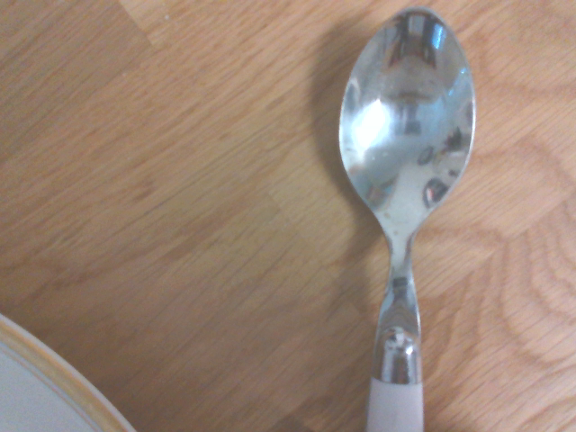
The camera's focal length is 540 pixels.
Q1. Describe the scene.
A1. A shiny metal spoon with a pale handle lies on a light brown wood-grain surface. In the bottom left corner, part of a white round item with a yellowish-brown rim is visible.

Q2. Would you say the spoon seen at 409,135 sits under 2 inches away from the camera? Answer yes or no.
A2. No.

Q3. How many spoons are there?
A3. Just one.

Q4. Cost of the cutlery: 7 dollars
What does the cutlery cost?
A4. The cutlery costs 7 dollars.

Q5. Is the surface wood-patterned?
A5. Yes, the surface has a visible wood grain.

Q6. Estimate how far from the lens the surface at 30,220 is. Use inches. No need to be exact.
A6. 6

